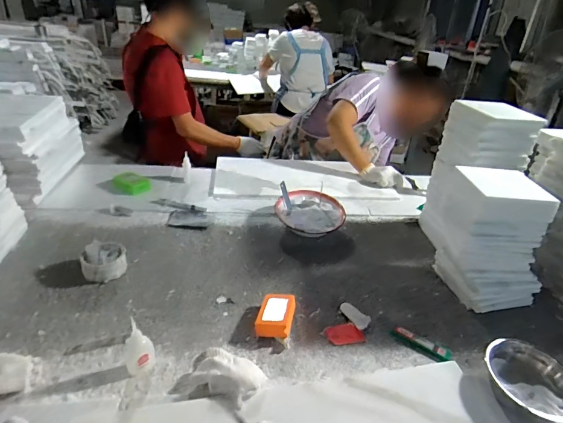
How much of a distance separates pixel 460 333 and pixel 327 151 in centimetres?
94.0

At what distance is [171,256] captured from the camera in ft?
2.902

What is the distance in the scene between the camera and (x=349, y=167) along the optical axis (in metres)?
1.436

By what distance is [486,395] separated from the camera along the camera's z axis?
587 millimetres

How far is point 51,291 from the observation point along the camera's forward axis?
2.503 feet

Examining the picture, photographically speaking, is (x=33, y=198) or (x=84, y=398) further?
(x=33, y=198)

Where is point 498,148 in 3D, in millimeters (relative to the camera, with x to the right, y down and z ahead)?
(592, -172, 976)

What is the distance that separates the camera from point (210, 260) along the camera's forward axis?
877 mm

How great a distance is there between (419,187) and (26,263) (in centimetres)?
118.1

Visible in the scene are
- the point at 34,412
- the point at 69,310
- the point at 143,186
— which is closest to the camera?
the point at 34,412

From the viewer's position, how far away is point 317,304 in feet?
2.549

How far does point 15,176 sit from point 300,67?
1.927 m

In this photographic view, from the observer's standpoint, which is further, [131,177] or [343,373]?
[131,177]

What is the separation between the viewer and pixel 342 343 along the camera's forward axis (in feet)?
2.241

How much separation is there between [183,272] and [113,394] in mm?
299

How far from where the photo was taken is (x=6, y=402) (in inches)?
22.02

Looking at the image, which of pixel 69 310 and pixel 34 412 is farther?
pixel 69 310

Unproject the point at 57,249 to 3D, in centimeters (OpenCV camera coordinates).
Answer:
(-50.9, 8.6, 88.1)

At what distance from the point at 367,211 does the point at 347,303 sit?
16.94 inches

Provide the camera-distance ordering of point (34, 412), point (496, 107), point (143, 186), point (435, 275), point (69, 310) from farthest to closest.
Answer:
point (143, 186)
point (496, 107)
point (435, 275)
point (69, 310)
point (34, 412)

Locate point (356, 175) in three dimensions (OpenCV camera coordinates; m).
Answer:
(0.281, -0.133, 1.357)

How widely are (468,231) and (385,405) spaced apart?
0.386 metres

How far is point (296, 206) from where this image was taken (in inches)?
42.38
